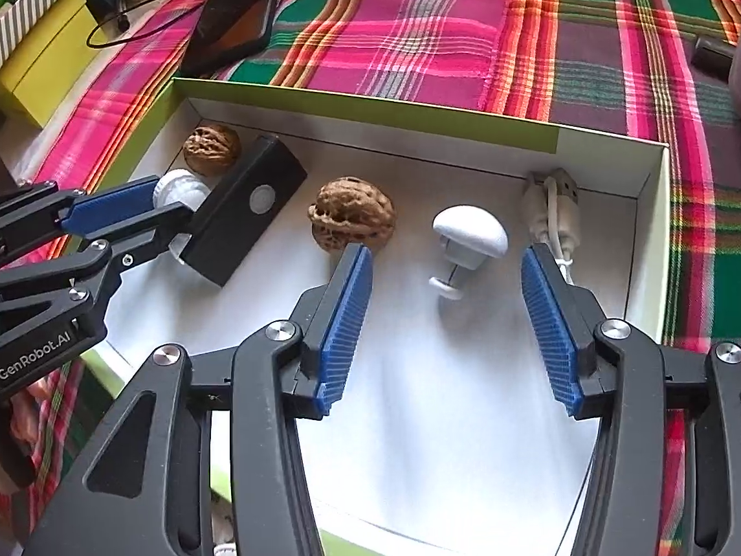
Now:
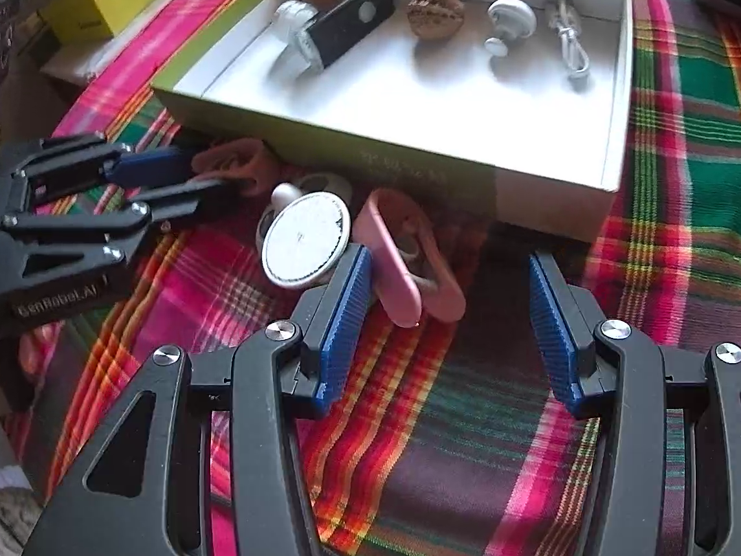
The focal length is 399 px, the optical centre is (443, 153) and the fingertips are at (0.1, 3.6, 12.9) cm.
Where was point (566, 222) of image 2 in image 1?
out of view
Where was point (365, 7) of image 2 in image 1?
[260, 193]
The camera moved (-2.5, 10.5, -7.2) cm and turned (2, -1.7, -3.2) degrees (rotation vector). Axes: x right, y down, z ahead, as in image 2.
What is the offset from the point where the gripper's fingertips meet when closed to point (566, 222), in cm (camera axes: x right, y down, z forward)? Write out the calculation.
Same point in image 1: out of view, so can't triangulate
Depth: about 12.9 cm
Right of the camera: about 4.2 cm
Down from the camera: about 2.3 cm
From the fingertips = (right, down, depth) - fingertips = (4.2, 2.3, 12.9) - (0.1, 3.6, 12.9) = (4.1, -1.3, 0.0) cm
Would closing now pinch that exact spot? maybe
